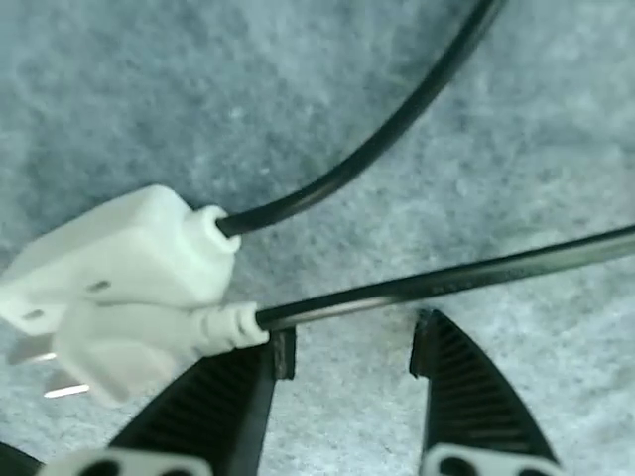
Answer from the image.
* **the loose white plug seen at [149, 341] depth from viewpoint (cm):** 9.3
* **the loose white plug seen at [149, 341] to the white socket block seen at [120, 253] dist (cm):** 1.9
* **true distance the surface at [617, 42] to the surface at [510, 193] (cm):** 3.1
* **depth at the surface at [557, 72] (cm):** 7.6
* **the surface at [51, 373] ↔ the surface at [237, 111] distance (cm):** 11.9
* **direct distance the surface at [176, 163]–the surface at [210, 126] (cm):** 1.2
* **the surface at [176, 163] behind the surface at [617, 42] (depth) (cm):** 2.2
